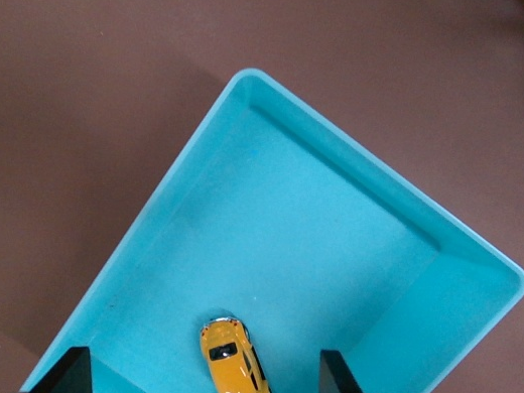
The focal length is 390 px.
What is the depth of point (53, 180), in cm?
36.9
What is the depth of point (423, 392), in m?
0.28
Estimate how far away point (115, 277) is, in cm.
33.2
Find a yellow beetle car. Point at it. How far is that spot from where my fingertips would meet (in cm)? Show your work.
Where the fingertips would meet: pixel (208, 358), depth ≈ 16.4 cm
Yellow beetle car: pixel (226, 346), depth ≈ 35.9 cm
Forward = object depth - fingertip depth = 35.9 - 16.4 = 19.5 cm
Right of the fingertips ≈ 0.3 cm
Down from the fingertips ≈ 6.0 cm
Distance = √(forward² + right² + down²) = √(19.5² + 0.3² + 6.0²) = 20.4 cm
